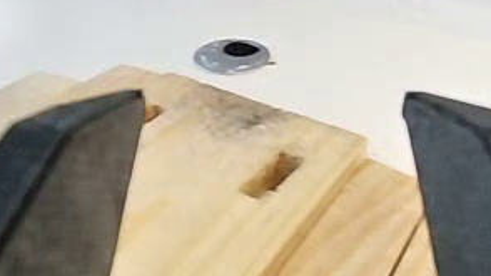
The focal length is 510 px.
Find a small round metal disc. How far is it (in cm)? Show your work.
Pixel: (227, 57)
Edge pixels: (194, 56), (269, 56)
Span in the image = 269 - 194 = 75 px
True span ~ 5.7 cm
Depth = focal length * true span / span in the image = 510 * 5.7 / 75 = 38.8 cm
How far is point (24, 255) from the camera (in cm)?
6.1
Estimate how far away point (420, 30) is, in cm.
43.3
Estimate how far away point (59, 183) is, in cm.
6.9
